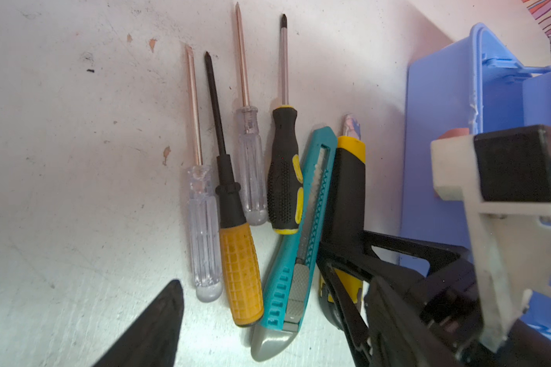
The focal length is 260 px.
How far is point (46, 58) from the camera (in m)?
0.13
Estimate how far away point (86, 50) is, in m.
0.14
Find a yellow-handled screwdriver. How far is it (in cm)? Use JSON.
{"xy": [243, 290], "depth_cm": 15.4}
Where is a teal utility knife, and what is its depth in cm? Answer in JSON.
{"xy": [289, 279], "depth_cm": 18.1}
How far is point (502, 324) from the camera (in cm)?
11.4
